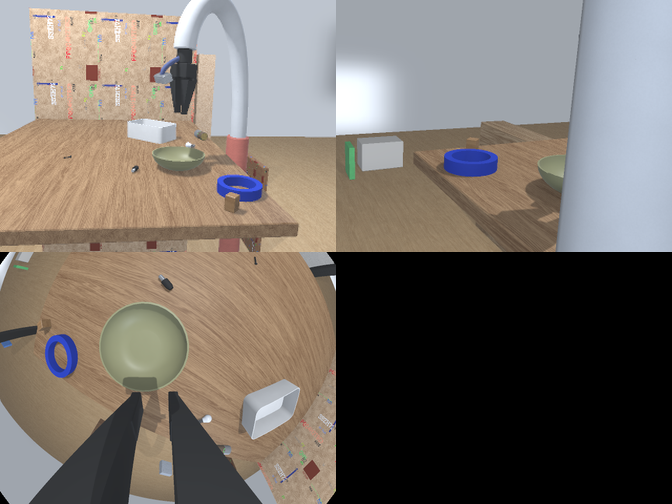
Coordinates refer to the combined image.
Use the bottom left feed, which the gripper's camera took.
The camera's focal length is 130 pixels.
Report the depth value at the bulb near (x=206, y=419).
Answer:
28.6 cm or so.
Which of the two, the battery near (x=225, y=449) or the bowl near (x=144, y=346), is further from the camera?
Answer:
The battery is the farther one.
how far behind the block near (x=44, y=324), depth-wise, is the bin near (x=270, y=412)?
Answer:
The bin near (x=270, y=412) sits 13.2 cm further back.
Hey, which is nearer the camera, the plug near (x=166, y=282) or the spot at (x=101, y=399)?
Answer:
It looks like the plug near (x=166, y=282) is nearer.
